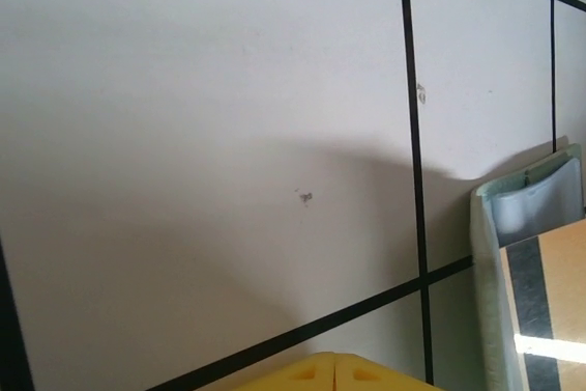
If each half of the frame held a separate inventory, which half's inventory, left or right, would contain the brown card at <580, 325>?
right
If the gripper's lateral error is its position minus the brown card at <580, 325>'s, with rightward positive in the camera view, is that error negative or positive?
negative
